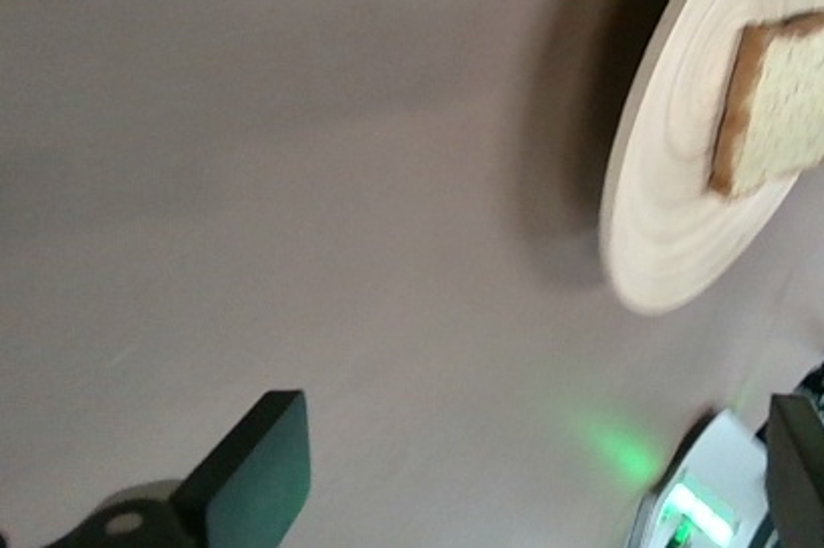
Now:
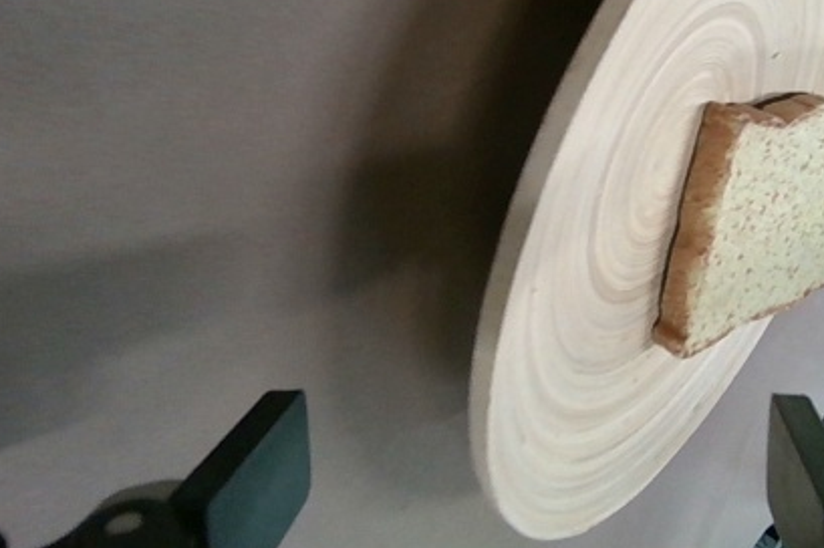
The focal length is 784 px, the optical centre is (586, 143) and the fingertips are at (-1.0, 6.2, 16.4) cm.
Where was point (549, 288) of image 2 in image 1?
[639, 153]
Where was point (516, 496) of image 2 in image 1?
[620, 284]
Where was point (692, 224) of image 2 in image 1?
[735, 109]
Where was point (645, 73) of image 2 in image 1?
[702, 11]
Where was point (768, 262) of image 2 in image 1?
[792, 135]
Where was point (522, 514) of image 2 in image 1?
[624, 296]
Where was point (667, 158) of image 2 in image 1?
[717, 64]
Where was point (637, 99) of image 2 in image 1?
[697, 28]
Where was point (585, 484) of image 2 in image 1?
[663, 282]
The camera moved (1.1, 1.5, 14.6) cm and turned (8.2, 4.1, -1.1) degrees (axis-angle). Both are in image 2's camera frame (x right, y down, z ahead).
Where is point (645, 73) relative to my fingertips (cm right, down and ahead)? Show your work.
In image 1: (702, 11)
Lens distortion: small
Without the rotation = (702, 11) rotated by (-8.2, -4.1, 1.1) degrees = (645, 127)
Shift in y = 127 - 73 = 54 px
Pixels from centre = 127 - 143 = -16 px
Depth = (focal length * move down - pixels from centre * move ahead) / shift = (784 * 1.5 - (-16) * 14.6) / 54 = (1176 - (-233.6)) / 54 = 1409.6 / 54 = 26.1 cm
Right of the camera = (x - centre x) * depth / focal length = (645 - 586) * 26.1 / 784 = 2.0 cm
Down from the camera = (y - centre y) * depth / focal length = (73 - 143) * 26.1 / 784 = -2.3 cm
From the fingertips = (right, down, depth) - fingertips = (2.0, -2.3, 26.1) - (-1.0, 6.2, 16.4) = (3.0, -8.5, 9.7) cm
Between the fingers? no
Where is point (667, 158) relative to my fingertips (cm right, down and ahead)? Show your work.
In image 1: (717, 64)
Lens distortion: small
Without the rotation = (717, 64) rotated by (-8.2, -4.1, 1.1) degrees = (660, 179)
Shift in y = 179 - 158 = 21 px
Pixels from centre = 179 - 143 = 36 px
Depth = (focal length * move down - pixels from centre * move ahead) / shift = (784 * 1.5 - 36 * 14.6) / 21 = (1176 - 525.6) / 21 = 650.4 / 21 = 31.0 cm
Right of the camera = (x - centre x) * depth / focal length = (667 - 586) * 31.0 / 784 = 3.2 cm
Down from the camera = (y - centre y) * depth / focal length = (158 - 143) * 31.0 / 784 = 0.6 cm
From the fingertips = (right, down, depth) - fingertips = (3.2, 0.6, 31.0) - (-1.0, 6.2, 16.4) = (4.2, -5.6, 14.6) cm
Between the fingers? no
